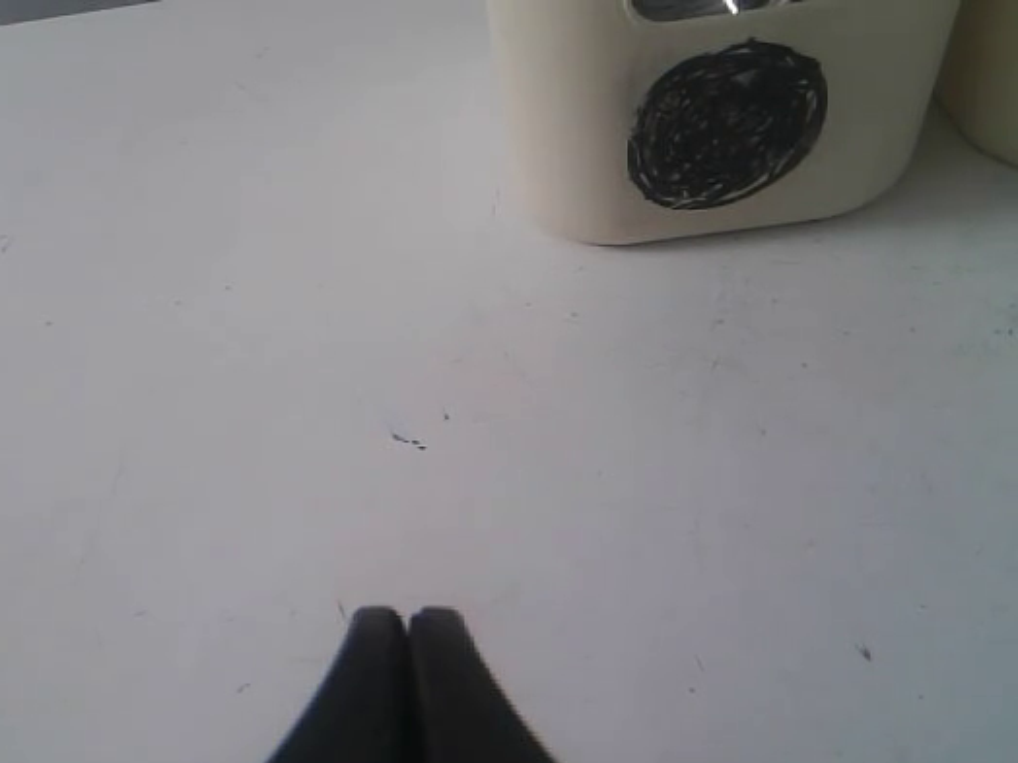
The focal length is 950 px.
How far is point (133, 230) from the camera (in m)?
0.446
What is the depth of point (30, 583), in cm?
30.0
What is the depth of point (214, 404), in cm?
34.8
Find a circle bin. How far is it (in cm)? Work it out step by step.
Pixel: (552, 136)
Edge pixels: (511, 123), (921, 123)
Span in pixels = 921 − 511 = 410 px
Physical span ≈ 14.4 cm
Distance from the camera = focal length × physical span ÷ span in pixels = 950 × 14.4 ÷ 410 = 33.4 cm
